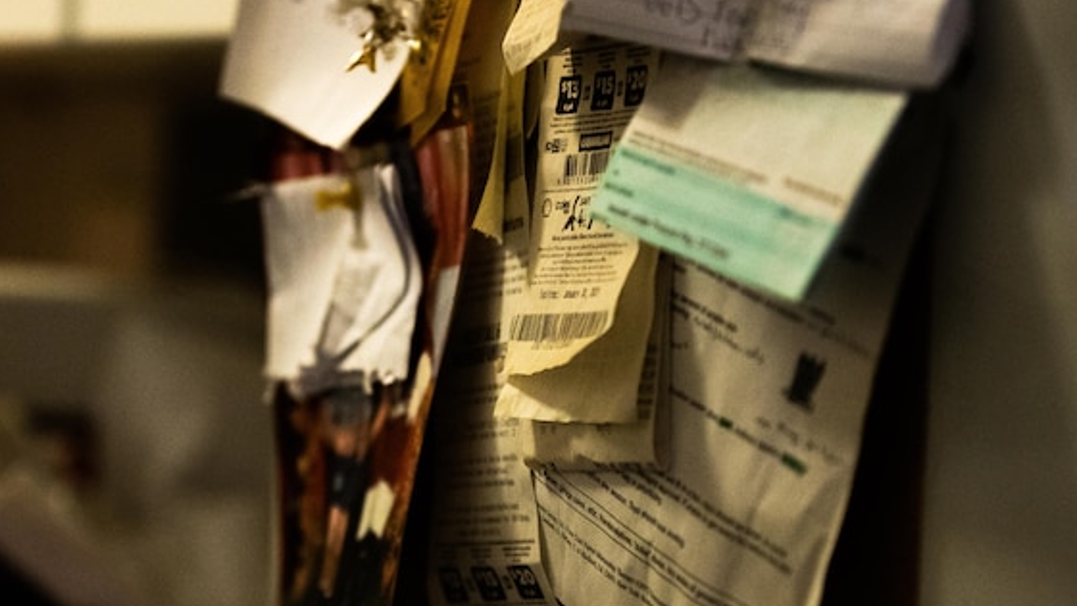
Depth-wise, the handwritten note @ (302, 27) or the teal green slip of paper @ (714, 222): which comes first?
the teal green slip of paper

